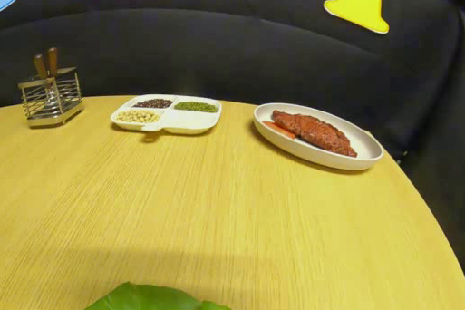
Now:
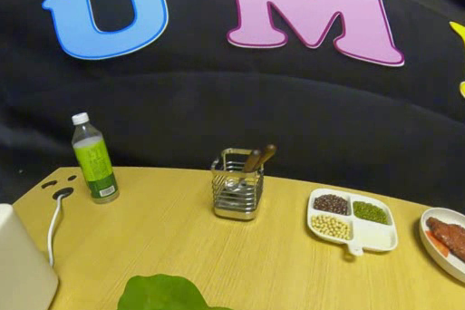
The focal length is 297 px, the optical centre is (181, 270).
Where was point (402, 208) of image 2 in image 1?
[245, 107]
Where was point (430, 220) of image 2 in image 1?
[274, 113]
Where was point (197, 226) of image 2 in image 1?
[10, 138]
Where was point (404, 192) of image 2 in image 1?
[262, 102]
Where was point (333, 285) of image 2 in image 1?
[112, 164]
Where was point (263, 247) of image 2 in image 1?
[55, 144]
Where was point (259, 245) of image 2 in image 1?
[53, 143]
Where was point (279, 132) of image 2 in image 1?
[113, 57]
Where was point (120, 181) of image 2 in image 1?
out of view
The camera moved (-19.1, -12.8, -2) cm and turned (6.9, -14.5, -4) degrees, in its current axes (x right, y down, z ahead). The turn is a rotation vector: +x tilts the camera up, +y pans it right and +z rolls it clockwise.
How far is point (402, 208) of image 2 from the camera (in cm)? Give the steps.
Match in image 1: (245, 107)
Lens distortion: too large to triangulate
Depth: about 47.0 cm
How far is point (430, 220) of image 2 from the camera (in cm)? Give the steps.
Match in image 1: (274, 113)
Lens distortion: too large to triangulate
Depth: about 39.2 cm
